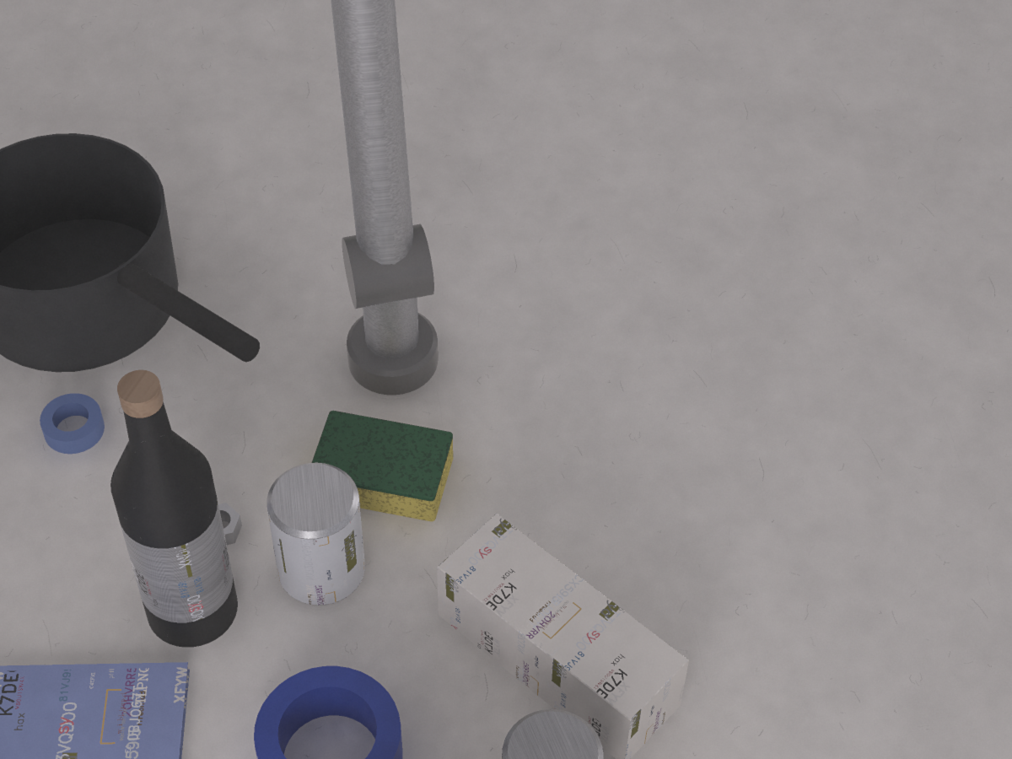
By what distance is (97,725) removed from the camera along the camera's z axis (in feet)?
4.569

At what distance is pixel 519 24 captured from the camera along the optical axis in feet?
6.363

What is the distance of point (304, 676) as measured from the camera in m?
1.382

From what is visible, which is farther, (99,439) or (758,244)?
(758,244)

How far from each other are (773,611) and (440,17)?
32.00 inches

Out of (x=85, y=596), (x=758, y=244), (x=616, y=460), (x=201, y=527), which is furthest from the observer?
(x=758, y=244)

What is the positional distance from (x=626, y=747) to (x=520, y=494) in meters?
0.273

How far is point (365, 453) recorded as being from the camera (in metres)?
1.529

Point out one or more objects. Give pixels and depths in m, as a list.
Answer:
- sponge [389,462]: 1.523 m
- can [316,533]: 1.393 m

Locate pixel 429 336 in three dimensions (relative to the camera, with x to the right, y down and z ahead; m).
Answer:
(-0.070, -0.039, 1.616)

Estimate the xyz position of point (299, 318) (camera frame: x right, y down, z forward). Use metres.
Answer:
(-0.196, -0.058, 1.673)

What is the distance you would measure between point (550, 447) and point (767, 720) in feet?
1.049

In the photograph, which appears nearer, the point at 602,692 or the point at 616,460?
the point at 602,692

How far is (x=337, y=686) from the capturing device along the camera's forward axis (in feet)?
4.518

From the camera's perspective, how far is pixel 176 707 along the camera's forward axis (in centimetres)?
140.3

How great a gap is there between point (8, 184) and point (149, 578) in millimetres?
494

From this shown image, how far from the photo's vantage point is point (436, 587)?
4.890ft

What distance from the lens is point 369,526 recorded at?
152.8 cm
